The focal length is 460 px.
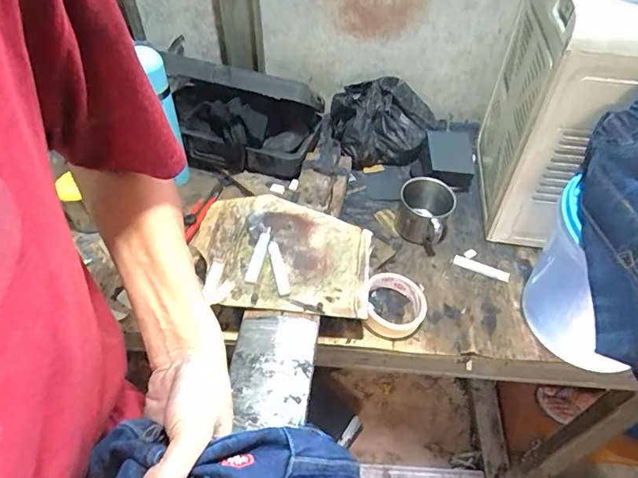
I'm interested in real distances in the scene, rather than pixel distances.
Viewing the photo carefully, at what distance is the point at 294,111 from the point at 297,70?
28.4cm

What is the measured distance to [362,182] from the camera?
836 mm

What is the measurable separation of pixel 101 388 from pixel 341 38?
31.53 inches

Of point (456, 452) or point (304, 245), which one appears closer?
point (304, 245)

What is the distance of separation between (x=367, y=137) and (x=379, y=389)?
0.89 m

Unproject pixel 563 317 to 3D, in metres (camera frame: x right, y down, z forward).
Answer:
(0.334, 0.108, 0.627)

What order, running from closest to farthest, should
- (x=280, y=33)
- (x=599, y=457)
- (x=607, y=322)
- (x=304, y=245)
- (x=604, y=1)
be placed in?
(x=607, y=322) → (x=604, y=1) → (x=304, y=245) → (x=280, y=33) → (x=599, y=457)

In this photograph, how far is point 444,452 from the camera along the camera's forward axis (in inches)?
52.66

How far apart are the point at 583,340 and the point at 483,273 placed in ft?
0.53

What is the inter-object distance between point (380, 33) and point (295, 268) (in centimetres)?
55.4

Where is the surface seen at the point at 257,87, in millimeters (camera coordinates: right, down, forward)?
(-97, -241, 738)

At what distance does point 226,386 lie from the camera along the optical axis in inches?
14.44

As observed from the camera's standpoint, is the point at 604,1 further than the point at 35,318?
Yes

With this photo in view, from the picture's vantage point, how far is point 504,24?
0.77 m

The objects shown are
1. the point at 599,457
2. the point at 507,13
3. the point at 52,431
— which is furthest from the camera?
the point at 599,457

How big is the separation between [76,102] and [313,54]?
75.1 centimetres

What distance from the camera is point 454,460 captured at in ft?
4.29

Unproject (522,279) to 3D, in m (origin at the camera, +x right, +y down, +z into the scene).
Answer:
(0.307, 0.061, 0.694)

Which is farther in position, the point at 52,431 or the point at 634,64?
the point at 634,64

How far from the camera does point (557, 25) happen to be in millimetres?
548

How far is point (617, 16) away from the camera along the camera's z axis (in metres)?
0.51

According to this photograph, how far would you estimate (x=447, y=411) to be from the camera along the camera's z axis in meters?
1.39

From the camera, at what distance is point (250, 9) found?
908 mm
